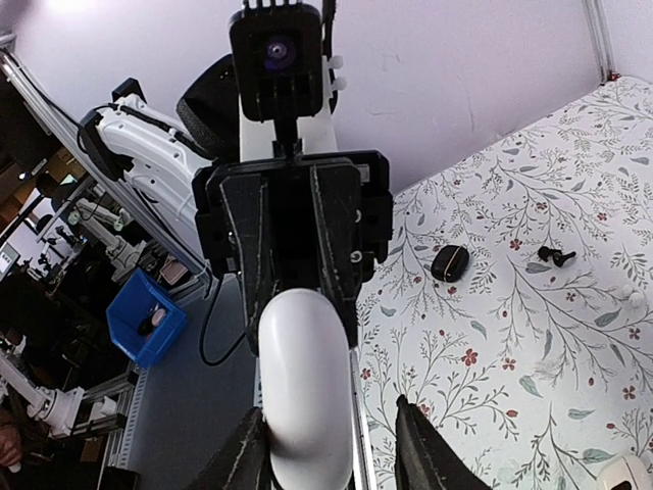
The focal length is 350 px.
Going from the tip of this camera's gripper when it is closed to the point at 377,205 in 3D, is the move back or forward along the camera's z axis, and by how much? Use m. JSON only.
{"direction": "forward", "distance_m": 0.085}

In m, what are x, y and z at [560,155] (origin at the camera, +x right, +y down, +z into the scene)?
(0.368, -0.138, 0.453)

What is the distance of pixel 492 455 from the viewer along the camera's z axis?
0.848 feet

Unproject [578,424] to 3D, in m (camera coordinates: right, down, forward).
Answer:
(0.227, 0.164, 0.230)

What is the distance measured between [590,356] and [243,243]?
0.34 m

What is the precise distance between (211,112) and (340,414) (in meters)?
0.20

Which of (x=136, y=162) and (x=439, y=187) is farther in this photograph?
(x=439, y=187)

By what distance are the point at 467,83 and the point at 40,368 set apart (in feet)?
10.70

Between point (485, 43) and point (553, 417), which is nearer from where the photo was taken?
point (553, 417)

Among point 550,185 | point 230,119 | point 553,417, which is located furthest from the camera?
point 550,185

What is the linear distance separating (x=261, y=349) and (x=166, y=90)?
1.959ft

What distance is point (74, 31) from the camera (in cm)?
43.0

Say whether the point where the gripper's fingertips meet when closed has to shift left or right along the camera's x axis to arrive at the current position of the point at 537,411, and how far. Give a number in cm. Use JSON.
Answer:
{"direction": "right", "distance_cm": 19.7}

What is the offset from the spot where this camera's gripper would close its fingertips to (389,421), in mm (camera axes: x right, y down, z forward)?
(66, 142, 250)

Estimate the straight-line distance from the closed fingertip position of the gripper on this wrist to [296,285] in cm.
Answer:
9.1

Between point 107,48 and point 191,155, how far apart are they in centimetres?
40.5

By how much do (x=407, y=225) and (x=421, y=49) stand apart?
1.020 ft

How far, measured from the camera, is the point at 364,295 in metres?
0.50

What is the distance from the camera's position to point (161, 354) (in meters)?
0.66

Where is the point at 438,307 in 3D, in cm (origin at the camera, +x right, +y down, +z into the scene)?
(13.7, 8.0, 41.4)

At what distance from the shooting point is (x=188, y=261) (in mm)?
756

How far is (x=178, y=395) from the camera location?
56.3 centimetres

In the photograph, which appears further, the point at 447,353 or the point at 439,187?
the point at 439,187

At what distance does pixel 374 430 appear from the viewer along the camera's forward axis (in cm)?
34.4

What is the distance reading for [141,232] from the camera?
1225 mm

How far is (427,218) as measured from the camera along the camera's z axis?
53.4 centimetres

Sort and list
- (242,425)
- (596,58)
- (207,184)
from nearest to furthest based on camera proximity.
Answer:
1. (242,425)
2. (207,184)
3. (596,58)
